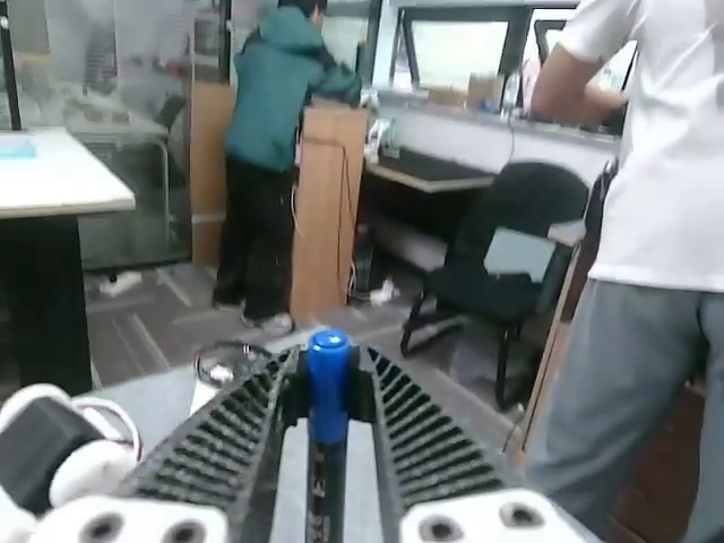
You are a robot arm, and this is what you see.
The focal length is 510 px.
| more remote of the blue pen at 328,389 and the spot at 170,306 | The spot at 170,306 |
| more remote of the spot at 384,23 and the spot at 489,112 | The spot at 384,23 |
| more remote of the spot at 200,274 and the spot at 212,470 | The spot at 200,274 |
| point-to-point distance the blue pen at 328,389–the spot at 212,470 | 0.04 meters |
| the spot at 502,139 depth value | 2.19 meters |
